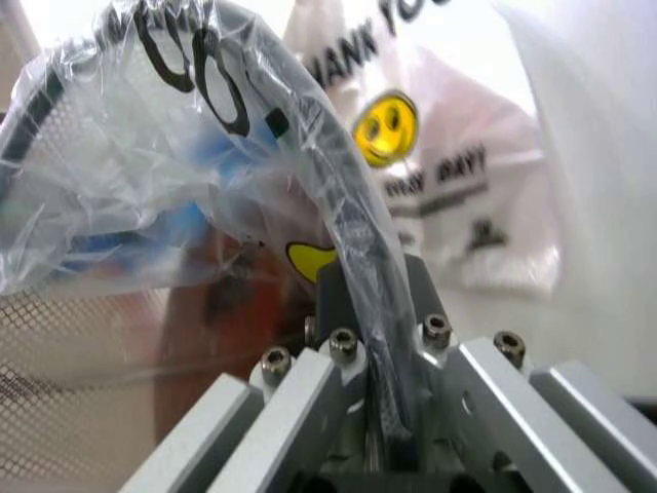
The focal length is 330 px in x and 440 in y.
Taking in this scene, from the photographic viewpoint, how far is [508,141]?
1.026 ft

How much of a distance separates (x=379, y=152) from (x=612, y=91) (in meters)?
0.230

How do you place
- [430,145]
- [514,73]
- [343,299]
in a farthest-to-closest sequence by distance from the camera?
1. [430,145]
2. [514,73]
3. [343,299]

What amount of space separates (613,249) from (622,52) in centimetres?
14.4

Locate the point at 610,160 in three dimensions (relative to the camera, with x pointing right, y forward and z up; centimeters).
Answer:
(27.8, 32.0, 6.5)

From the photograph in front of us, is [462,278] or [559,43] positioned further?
[462,278]

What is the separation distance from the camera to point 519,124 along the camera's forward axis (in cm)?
30.3

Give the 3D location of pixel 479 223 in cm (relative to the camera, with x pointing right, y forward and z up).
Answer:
(17.0, 36.4, 2.2)

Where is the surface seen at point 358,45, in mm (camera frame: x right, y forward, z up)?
(41, 408, 188)

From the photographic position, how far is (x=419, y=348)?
0.303 feet

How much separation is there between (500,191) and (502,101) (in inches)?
2.66

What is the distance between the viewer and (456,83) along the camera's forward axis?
1.060 feet

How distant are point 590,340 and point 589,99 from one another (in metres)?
0.205

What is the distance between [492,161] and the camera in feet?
1.078

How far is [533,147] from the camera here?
0.991 ft

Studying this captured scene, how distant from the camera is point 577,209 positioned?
0.347 meters

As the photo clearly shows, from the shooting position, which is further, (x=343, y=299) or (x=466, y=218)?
(x=466, y=218)

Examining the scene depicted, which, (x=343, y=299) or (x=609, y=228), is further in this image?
(x=609, y=228)

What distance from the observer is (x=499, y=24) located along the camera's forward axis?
311 millimetres

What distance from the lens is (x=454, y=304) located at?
1.485 ft

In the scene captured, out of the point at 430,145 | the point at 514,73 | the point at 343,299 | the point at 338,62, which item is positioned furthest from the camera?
the point at 338,62

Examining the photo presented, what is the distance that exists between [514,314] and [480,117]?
0.205m

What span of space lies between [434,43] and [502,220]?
152mm
